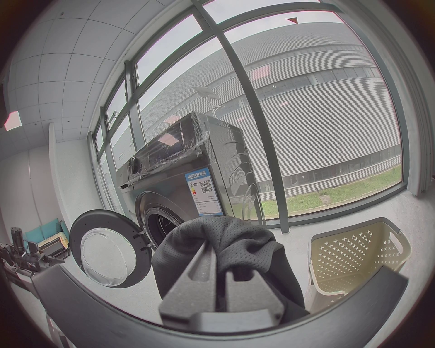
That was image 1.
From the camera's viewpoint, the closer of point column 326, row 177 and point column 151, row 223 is point column 151, row 223.
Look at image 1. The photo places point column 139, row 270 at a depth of 424 millimeters.
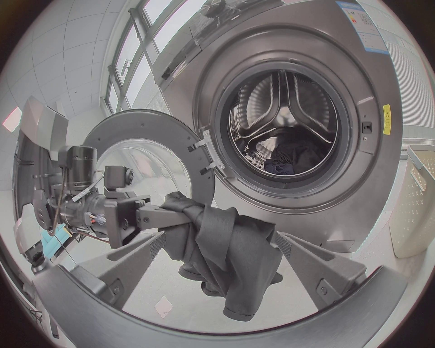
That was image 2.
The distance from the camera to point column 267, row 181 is 345 millimeters.
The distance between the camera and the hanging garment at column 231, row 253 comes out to 114 millimeters.
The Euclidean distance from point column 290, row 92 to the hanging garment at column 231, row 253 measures 535 millimeters.
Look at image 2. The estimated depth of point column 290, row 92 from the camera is 352 millimeters.
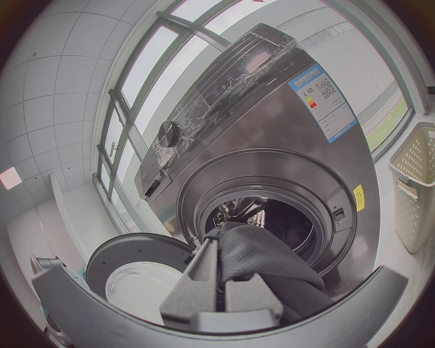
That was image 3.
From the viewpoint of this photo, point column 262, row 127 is 169 millimeters away.
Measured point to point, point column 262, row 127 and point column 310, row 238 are 319 millimeters apart.
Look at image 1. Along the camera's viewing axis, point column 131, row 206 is 489 millimeters out.
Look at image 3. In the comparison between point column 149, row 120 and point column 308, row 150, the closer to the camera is point column 308, row 150.
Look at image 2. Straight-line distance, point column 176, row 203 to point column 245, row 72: 265 millimeters.
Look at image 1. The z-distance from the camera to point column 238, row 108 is 858 millimeters.
